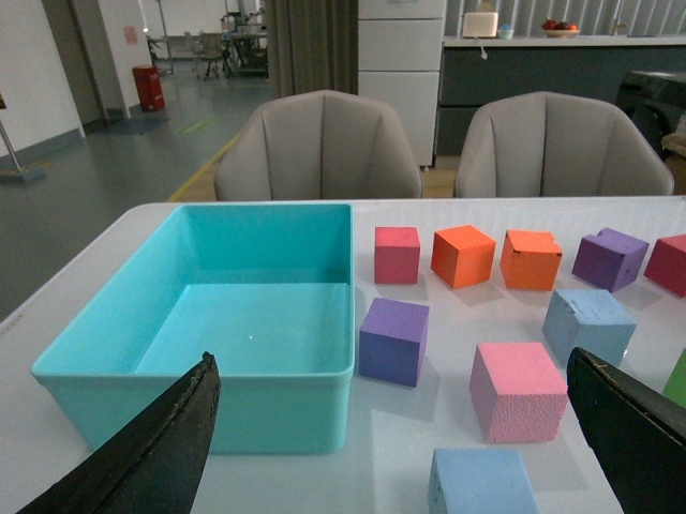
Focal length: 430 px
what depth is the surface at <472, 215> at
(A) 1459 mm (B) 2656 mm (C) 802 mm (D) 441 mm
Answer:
C
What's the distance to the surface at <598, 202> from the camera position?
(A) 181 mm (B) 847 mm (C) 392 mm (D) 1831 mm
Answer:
B
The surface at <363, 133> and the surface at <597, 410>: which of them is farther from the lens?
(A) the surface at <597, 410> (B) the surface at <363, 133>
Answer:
B
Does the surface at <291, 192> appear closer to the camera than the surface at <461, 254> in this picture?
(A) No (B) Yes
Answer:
A
